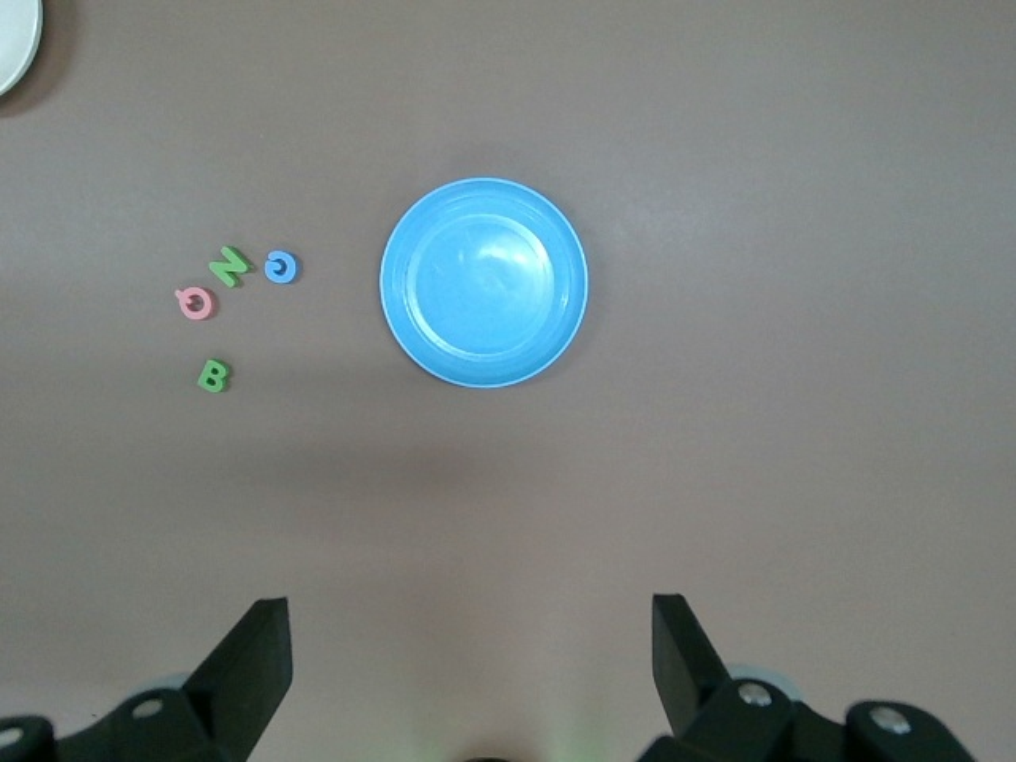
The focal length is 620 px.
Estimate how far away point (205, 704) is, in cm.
11.2
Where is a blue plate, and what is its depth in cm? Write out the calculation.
Location: (483, 280)
Edges: (483, 178), (483, 388)
Size in the image = 388 − 178 = 210 px
Real size ≈ 19.9 cm
Distance = focal length × real size ÷ size in the image = 620 × 19.9 ÷ 210 = 58.8 cm
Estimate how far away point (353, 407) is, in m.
0.630
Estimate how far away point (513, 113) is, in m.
0.581
